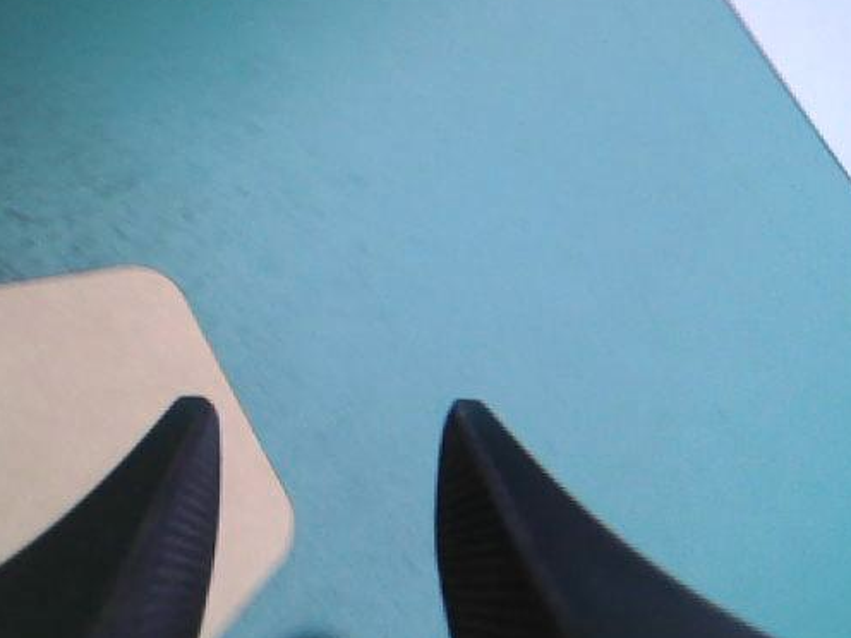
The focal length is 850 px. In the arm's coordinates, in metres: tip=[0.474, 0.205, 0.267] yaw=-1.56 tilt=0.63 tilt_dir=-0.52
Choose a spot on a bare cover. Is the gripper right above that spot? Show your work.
Bare cover: pixel (66, 397)
Spot straight below the gripper: (133, 409)
Error right in the picture ≈ -0.023 m
Error up in the picture ≈ 0.004 m
Picture right, in the arm's axes = (cos(yaw), sin(yaw)) = (cos(-1.56), sin(-1.56)) = (0.011, -1.000)
Picture up, in the arm's axes = (-sin(yaw), cos(yaw)) = (1.000, 0.011)
Move = error right × picture right + error up × picture up = -0.023 × (0.011, -1.000) + 0.004 × (1.000, 0.011) = (0.004, 0.023) m
Target = tip + move = (0.474, 0.205) + (0.004, 0.023) = (0.478, 0.228) m
Distance to move = √(0.004² + 0.023²) = 0.023 m
Lined up (within 0.02 m)? 0.023 ≥ 0.02, so no
